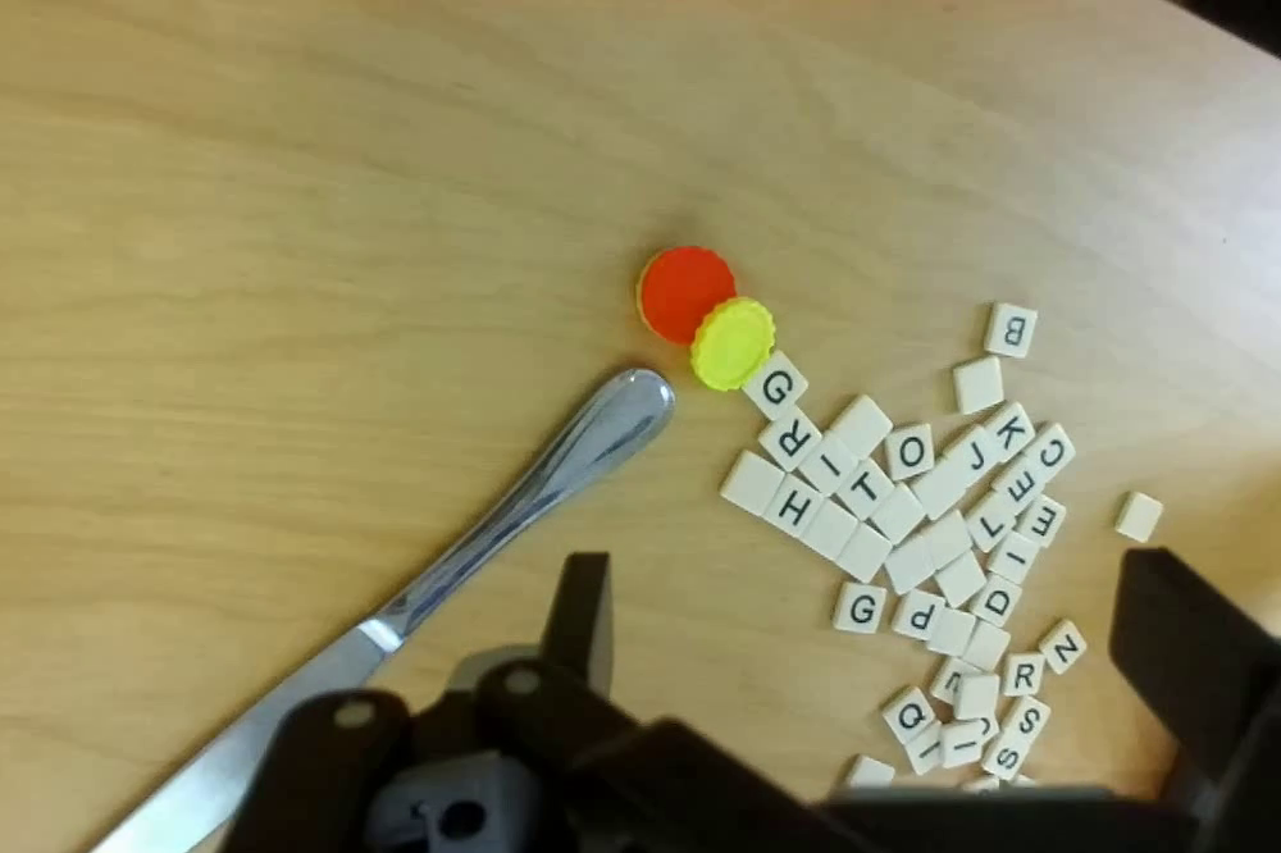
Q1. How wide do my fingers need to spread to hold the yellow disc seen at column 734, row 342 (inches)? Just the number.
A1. 1.3

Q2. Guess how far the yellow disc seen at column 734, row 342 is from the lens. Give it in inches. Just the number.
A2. 12.3

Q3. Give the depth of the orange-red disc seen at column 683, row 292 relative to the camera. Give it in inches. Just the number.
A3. 11.8

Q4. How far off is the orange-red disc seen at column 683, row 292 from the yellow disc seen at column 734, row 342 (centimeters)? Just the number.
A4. 2.5

